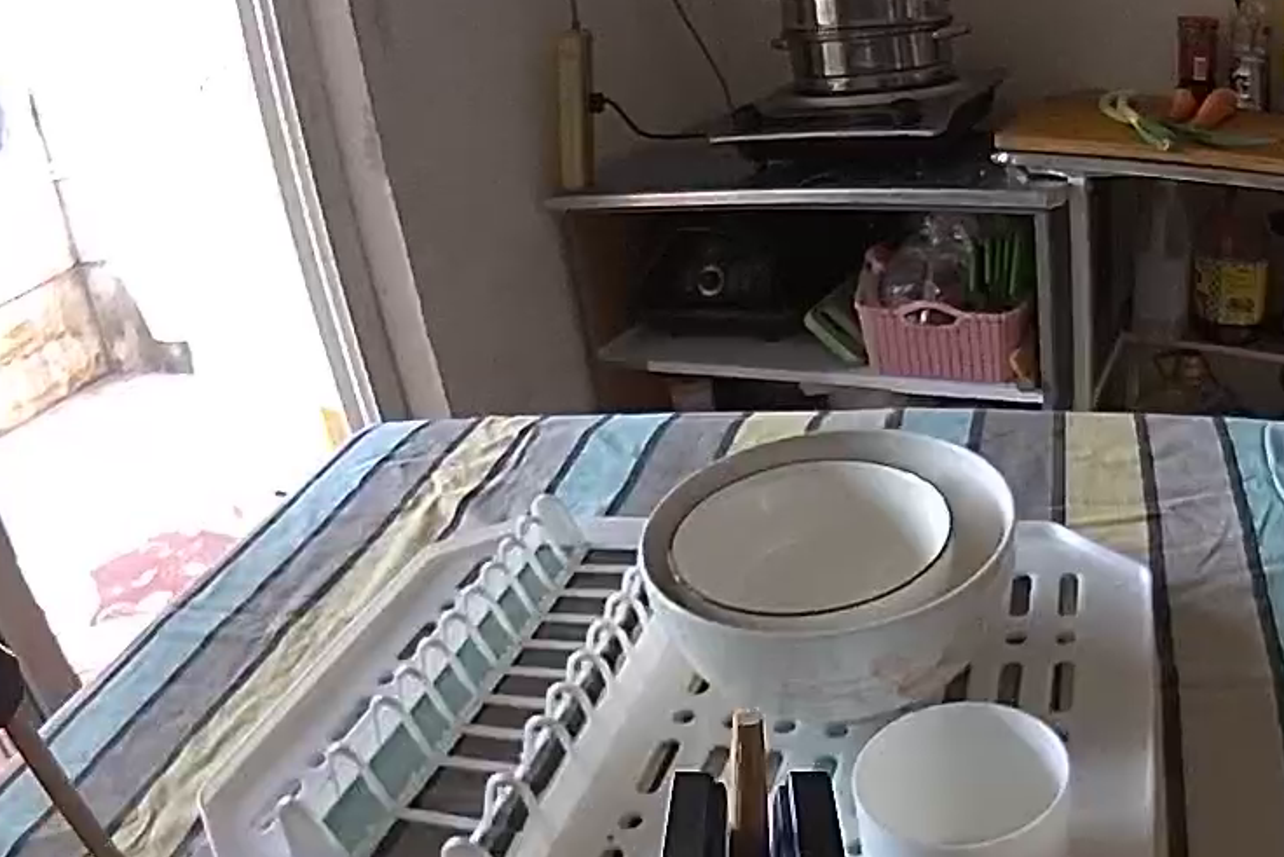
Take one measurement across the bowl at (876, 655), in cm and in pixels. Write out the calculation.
True span ≈ 14.2 cm
Opposite edges: (657, 617), (1014, 534)
Span in the image = √((1014 - 657)² + (617 - 534)²) = 367 px
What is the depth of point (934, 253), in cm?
134.7
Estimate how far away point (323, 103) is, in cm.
120.3
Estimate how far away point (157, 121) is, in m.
2.510
